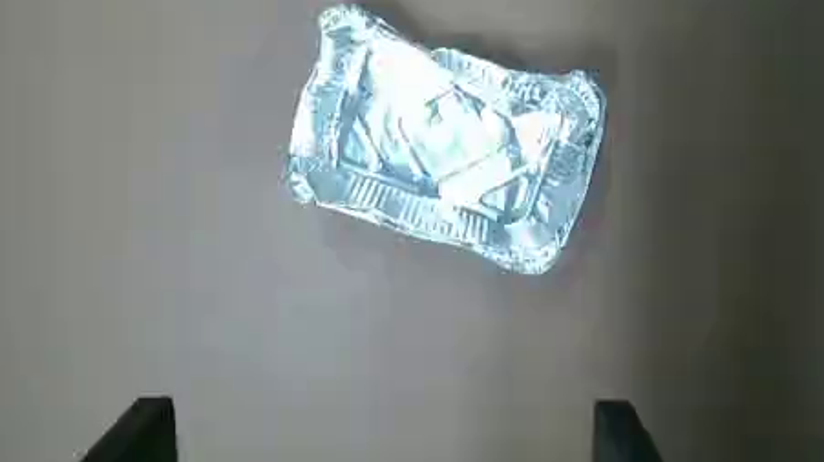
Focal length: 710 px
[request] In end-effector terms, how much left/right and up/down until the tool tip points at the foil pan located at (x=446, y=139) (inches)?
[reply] Jog 0.7 inches to the right and 1.3 inches up.
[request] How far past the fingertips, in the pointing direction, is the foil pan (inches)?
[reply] Close to 16.3 inches.
